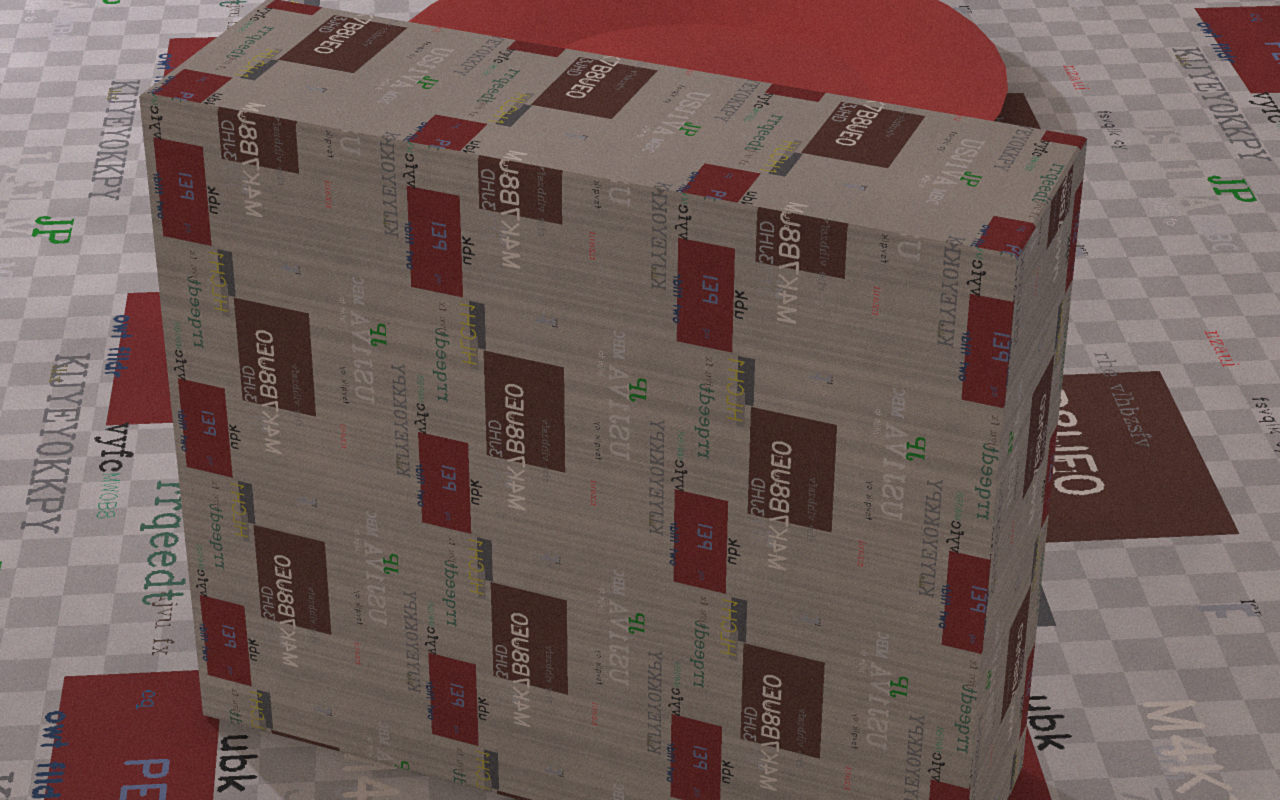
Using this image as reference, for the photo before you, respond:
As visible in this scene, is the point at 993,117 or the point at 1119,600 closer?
the point at 1119,600

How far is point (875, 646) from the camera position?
601mm

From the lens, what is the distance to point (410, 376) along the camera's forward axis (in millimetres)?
613

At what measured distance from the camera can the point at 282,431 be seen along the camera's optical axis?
2.088 ft

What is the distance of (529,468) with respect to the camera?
613 mm

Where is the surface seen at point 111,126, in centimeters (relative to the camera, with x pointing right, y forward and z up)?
(-20.0, 100.1, 10.4)

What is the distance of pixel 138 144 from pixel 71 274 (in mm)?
101

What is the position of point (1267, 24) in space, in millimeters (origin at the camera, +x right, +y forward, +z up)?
(259, 1089, 155)

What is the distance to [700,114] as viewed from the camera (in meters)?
0.59

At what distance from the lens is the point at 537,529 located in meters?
0.62

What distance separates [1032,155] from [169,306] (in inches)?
8.17

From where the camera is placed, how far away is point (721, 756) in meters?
0.64

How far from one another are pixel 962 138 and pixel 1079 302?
31.5 cm

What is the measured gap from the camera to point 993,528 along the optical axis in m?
0.57

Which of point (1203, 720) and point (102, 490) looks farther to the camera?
point (102, 490)

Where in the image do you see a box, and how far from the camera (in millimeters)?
(607, 413), 597 millimeters

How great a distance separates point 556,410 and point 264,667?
5.03 inches
